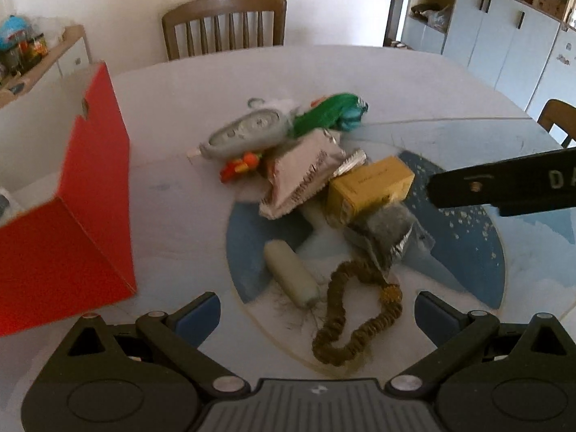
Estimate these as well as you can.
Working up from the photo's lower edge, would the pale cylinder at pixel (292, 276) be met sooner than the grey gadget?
Yes.
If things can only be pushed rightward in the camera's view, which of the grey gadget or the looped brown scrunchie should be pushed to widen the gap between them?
The looped brown scrunchie.
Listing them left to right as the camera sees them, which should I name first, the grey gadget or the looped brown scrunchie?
The grey gadget.
